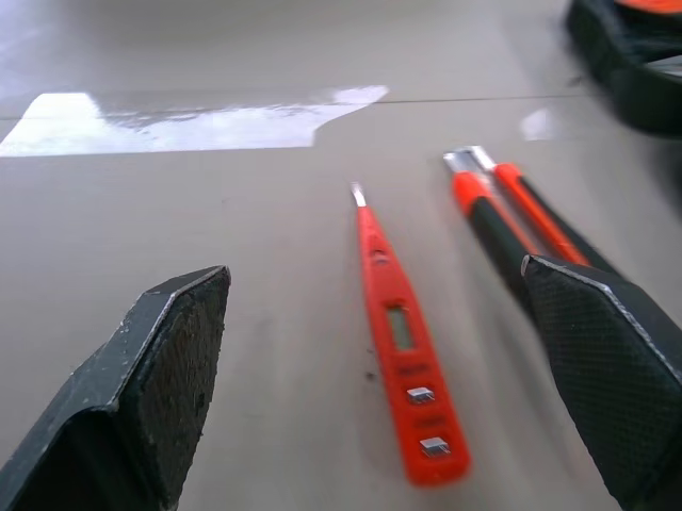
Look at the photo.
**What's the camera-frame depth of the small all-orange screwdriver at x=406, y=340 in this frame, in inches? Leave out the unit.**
4.9

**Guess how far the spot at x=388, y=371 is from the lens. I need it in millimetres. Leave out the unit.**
118

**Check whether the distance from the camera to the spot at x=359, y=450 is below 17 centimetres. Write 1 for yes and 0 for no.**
1

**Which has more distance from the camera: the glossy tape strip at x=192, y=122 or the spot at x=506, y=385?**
glossy tape strip at x=192, y=122

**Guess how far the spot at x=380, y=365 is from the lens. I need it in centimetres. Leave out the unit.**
12.1

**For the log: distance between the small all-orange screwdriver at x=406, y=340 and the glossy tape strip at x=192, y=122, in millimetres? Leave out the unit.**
157

